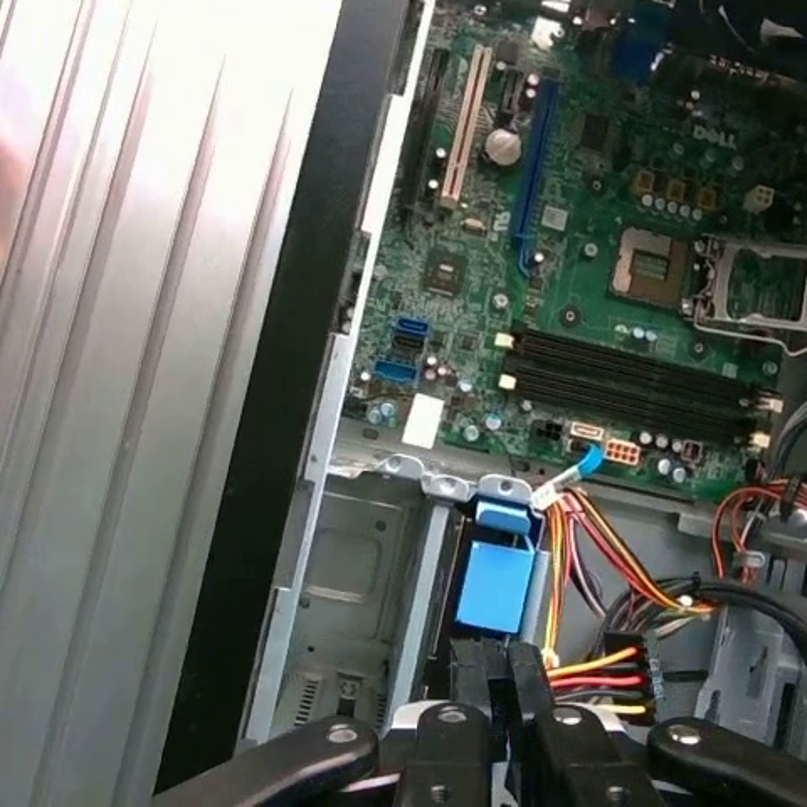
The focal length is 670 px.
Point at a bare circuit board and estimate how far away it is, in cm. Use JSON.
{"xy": [564, 185], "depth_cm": 36.5}
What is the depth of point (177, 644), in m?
0.350
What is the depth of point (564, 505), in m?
0.309
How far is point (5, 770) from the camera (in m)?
0.338
